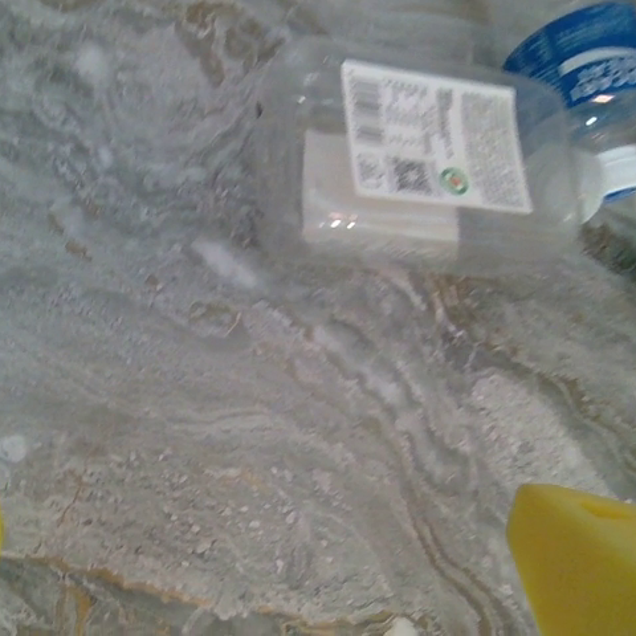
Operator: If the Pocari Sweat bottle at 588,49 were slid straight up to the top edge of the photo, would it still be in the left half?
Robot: no
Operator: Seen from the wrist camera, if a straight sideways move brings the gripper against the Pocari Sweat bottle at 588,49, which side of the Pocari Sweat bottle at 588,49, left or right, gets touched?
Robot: left
